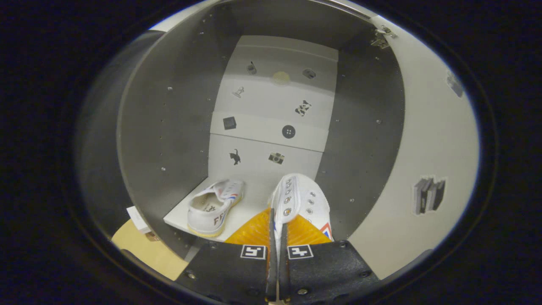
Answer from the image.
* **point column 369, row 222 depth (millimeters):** 137
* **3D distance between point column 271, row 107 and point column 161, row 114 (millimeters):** 278
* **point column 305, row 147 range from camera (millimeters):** 389
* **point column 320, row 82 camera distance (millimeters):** 342
